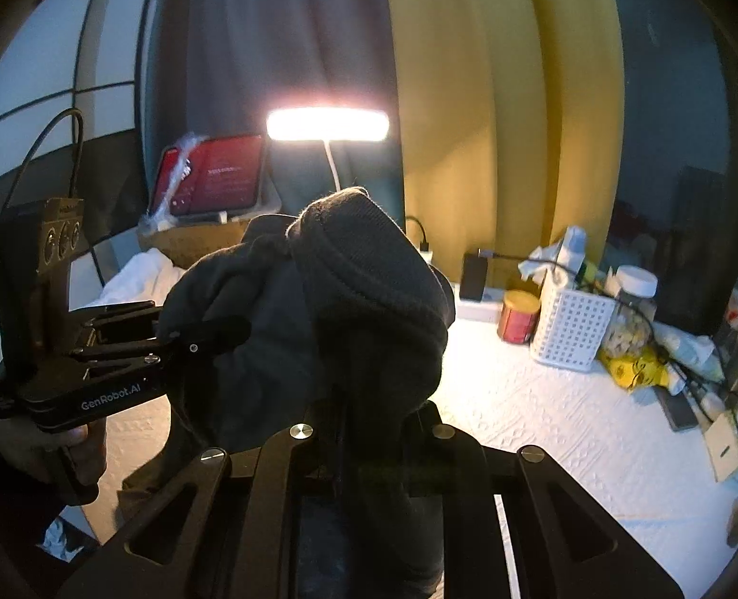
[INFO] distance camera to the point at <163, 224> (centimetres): 43.2
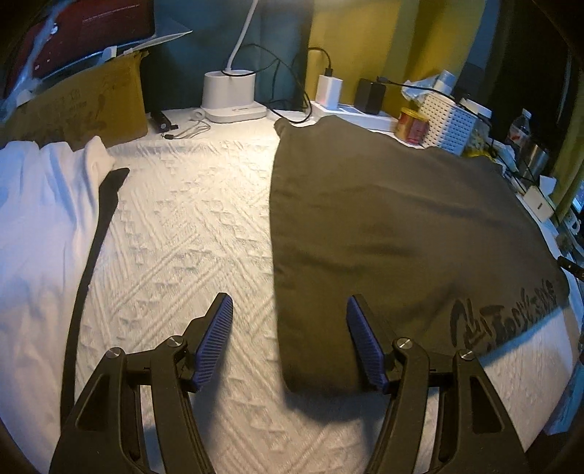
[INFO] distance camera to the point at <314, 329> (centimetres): 11.3
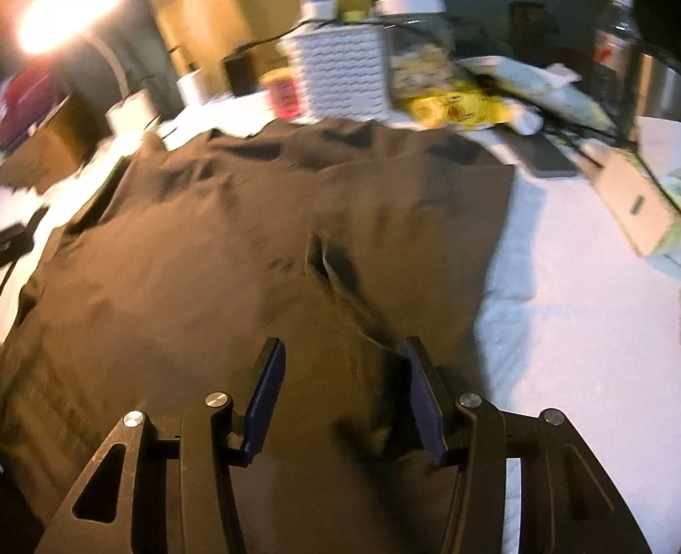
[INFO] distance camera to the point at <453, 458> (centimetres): 6.3
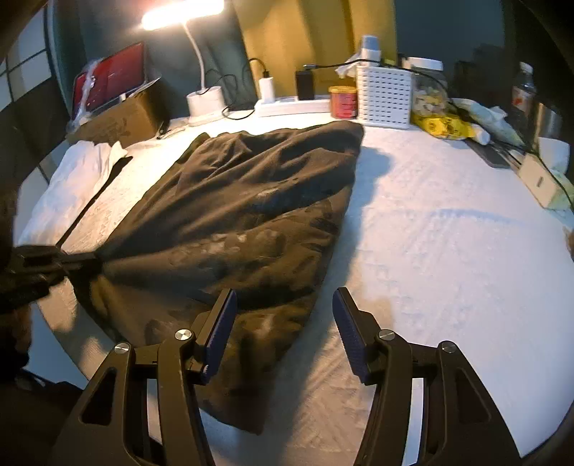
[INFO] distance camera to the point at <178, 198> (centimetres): 20.2
